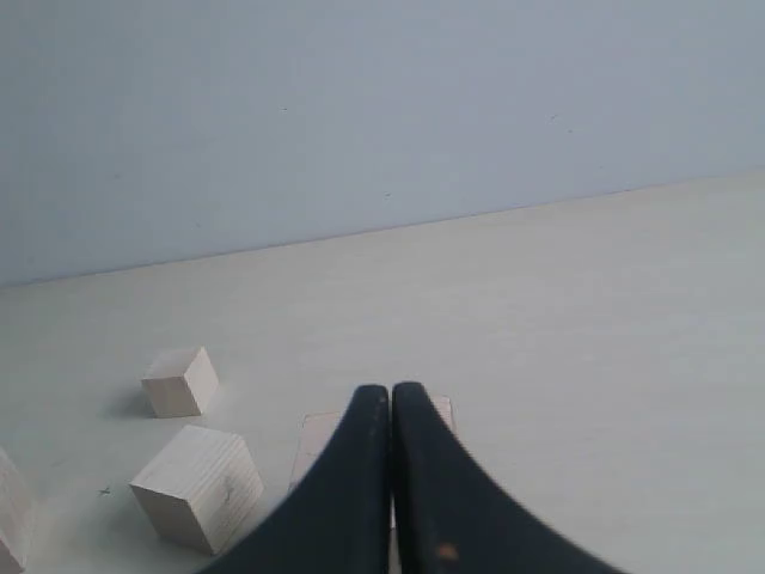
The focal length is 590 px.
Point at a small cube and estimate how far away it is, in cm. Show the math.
Pixel: (200, 487)
Opposite edges: (159, 533), (244, 442)
Size in the image = sqrt((244 - 159)^2 + (533 - 442)^2) = 125 px
Physical size: about 7.3 cm
Distance = focal length * physical size / size in the image = 590 * 7.3 / 125 = 34.5 cm
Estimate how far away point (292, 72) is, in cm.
64.3
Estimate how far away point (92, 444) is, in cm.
46.0
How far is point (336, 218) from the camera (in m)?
0.728
